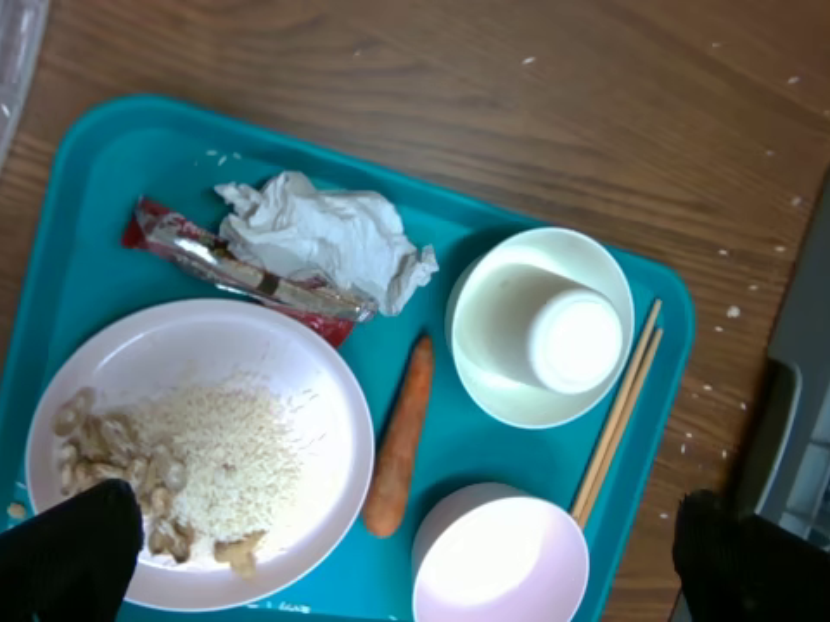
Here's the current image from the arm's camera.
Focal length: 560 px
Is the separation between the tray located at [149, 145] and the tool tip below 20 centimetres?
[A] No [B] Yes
A
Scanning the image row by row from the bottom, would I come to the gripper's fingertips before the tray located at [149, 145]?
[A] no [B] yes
B
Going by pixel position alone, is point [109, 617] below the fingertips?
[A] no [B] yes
B
